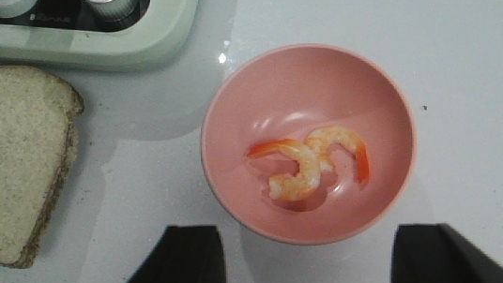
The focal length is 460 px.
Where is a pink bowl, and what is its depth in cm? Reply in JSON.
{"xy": [297, 89], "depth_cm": 34.1}
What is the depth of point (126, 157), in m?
0.355
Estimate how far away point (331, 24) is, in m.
0.392
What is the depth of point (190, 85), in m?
0.375
